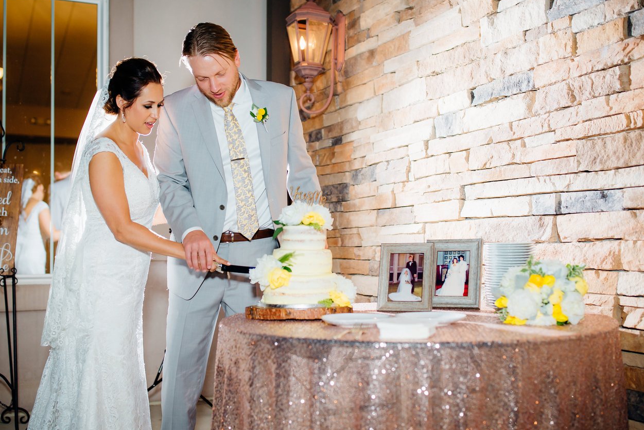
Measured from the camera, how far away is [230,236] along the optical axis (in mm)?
2431

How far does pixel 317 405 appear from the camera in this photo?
1.45m

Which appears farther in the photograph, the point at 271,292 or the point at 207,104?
the point at 207,104

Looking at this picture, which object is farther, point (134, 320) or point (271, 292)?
point (134, 320)

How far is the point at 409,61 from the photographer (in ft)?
10.4

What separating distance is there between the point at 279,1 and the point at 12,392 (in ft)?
10.1

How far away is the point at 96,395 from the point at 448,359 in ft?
4.63

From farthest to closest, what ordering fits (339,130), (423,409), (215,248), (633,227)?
(339,130), (215,248), (633,227), (423,409)

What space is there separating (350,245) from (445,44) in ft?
4.34

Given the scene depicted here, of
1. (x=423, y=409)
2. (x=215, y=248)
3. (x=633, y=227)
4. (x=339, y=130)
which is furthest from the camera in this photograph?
(x=339, y=130)

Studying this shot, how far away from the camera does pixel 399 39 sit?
3.28 m

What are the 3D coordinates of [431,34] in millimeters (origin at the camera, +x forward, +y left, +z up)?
(3020, -525, 864)

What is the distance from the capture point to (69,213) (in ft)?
8.01

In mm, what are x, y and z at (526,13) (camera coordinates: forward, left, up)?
(2454, -793, 783)

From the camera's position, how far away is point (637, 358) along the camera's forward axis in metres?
2.10

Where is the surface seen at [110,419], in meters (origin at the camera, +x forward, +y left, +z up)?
(2.26, 0.75, -0.73)

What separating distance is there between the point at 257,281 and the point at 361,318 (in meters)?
0.34

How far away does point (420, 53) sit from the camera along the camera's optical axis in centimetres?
310

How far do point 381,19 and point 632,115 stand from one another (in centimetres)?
171

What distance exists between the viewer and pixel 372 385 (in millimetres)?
1422

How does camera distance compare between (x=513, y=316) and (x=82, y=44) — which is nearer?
(x=513, y=316)

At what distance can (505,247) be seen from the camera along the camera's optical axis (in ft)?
6.69

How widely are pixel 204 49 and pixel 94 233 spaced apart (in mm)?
818
